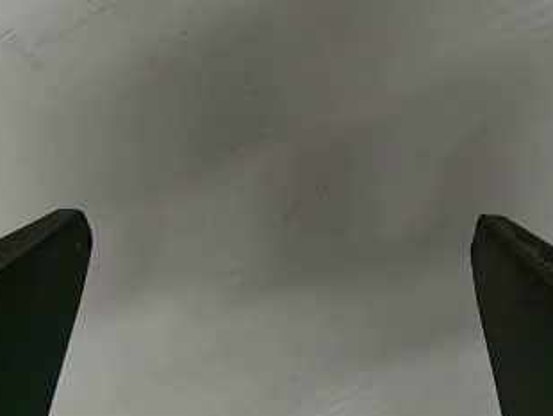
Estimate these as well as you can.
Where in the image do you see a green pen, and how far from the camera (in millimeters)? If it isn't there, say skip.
skip
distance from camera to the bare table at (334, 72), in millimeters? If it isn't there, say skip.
162
